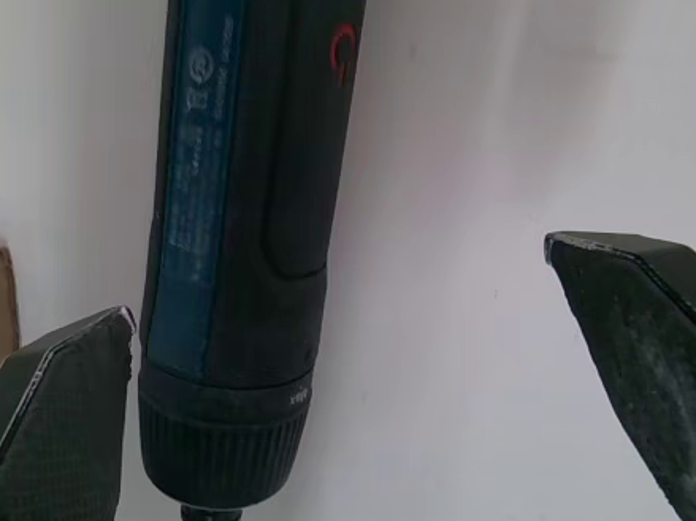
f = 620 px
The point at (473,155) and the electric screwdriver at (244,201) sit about 2.1 inches from each other.
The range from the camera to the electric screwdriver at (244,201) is 4.3 inches.
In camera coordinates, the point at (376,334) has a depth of 5.8 inches.
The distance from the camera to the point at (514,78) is 5.2 inches.
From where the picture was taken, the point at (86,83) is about 5.6 inches away.
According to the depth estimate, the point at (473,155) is 5.4 inches from the camera.
